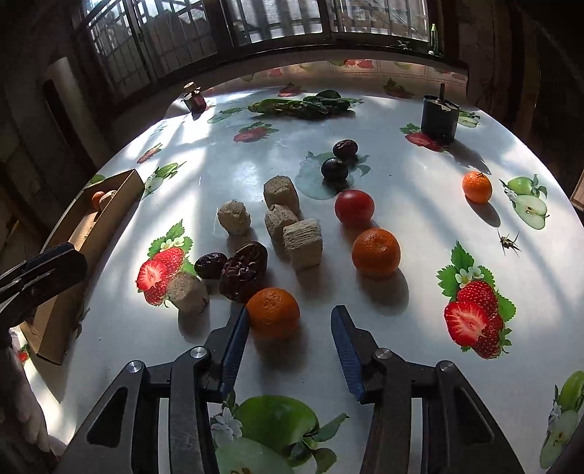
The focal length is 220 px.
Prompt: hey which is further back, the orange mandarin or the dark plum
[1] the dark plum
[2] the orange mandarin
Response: 1

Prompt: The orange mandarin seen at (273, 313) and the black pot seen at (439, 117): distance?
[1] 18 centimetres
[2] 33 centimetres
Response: 2

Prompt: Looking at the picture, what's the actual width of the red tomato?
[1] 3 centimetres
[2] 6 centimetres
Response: 1

